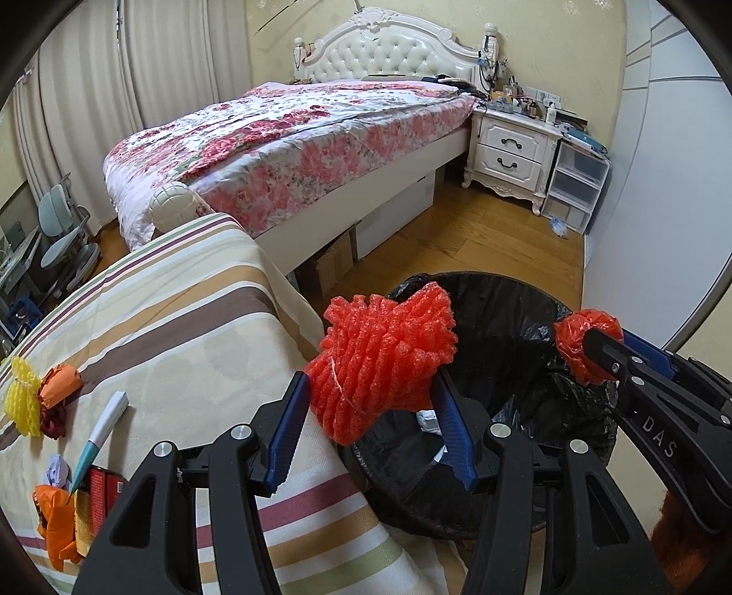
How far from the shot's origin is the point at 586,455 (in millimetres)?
54

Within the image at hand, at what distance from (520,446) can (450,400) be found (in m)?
0.030

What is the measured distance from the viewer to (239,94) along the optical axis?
2094mm

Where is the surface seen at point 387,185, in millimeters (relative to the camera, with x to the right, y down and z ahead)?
(69, -470, 1004)

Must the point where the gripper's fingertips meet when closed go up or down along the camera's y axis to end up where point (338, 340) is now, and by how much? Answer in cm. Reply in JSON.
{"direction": "up", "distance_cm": 2.3}

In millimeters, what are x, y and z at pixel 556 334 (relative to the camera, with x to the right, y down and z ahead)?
(125, 18, 157)

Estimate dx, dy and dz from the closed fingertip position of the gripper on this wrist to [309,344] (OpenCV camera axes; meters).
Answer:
(-0.073, 0.010, 0.203)

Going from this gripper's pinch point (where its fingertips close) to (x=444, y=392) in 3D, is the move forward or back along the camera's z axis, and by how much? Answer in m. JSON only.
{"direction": "back", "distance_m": 0.038}

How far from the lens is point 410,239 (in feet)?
4.195

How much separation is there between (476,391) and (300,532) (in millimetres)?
284

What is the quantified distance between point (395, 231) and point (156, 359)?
1242mm

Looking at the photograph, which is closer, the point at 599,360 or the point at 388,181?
the point at 599,360

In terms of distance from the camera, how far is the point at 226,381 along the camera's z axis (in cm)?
15.1

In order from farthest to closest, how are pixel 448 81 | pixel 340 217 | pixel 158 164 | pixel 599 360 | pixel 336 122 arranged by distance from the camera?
1. pixel 448 81
2. pixel 340 217
3. pixel 336 122
4. pixel 158 164
5. pixel 599 360

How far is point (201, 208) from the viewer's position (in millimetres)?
449

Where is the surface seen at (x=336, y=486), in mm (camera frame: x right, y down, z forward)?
(-16, 87, 116)

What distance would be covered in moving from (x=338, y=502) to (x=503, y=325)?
26.6 cm

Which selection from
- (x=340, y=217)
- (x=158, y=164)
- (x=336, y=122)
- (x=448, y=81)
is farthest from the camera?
(x=448, y=81)

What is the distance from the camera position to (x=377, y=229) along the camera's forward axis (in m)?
1.164

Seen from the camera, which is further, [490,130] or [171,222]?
[490,130]

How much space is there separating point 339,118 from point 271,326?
76.2cm

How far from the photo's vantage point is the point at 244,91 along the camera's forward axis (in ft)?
6.963

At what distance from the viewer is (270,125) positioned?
0.587 metres

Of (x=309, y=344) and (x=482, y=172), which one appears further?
(x=482, y=172)

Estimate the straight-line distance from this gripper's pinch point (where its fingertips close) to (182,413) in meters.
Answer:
0.118

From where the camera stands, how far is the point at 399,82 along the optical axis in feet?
3.994

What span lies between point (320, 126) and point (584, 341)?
30.54 inches
